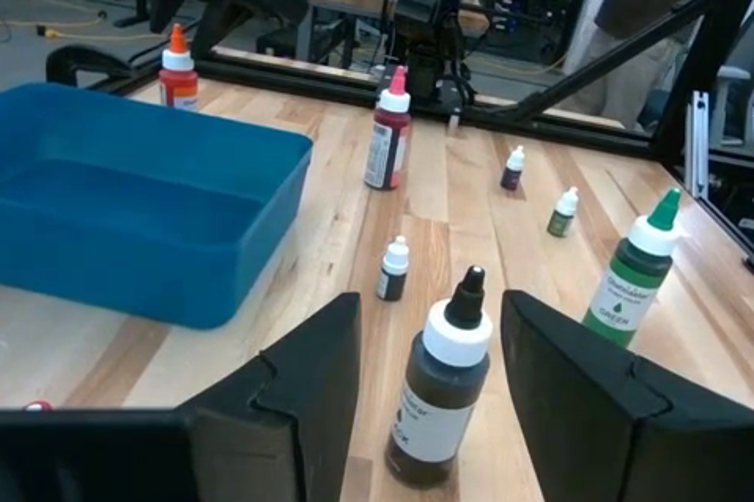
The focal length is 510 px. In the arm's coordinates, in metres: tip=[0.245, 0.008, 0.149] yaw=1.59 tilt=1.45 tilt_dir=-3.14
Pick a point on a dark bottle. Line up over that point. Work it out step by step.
Dark bottle: pixel (443, 381)
Where the gripper would land: below the image
Error right in the image ≈ 0.026 m
Error up in the image ≈ 0.072 m
Image right, in the arm's axes = (cos(yaw), sin(yaw)) = (cos(1.59), sin(1.59)) = (-0.019, 1.000)
Image up, in the arm's axes = (-sin(yaw), cos(yaw)) = (-1.000, -0.019)
Move = error right × image right + error up × image up = 0.026 × (-0.019, 1.000) + 0.072 × (-1.000, -0.019) = (-0.072, 0.025) m
Goal = tip + move = (0.245, 0.008) + (-0.072, 0.025) = (0.173, 0.033) m
Length of the move = √((-0.072)² + 0.025²) = 0.076 m
Lined up to begin with (within 0.02 m)? 0.076 ≥ 0.02, so no
